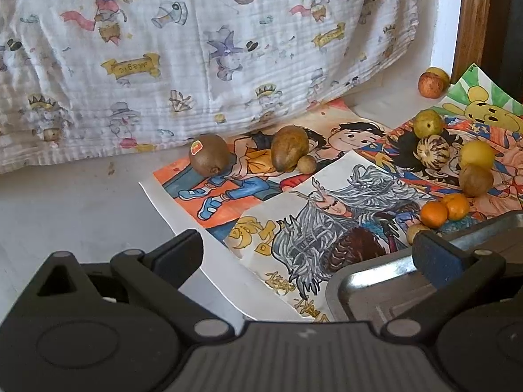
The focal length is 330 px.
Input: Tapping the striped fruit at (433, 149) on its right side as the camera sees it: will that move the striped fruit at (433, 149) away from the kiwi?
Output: no
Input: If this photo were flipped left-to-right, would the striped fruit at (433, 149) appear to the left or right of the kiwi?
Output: left
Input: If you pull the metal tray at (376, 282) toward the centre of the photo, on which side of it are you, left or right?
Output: left
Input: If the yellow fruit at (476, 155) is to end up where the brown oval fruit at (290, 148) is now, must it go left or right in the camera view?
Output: left
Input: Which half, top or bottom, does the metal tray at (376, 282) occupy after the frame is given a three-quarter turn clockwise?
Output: top
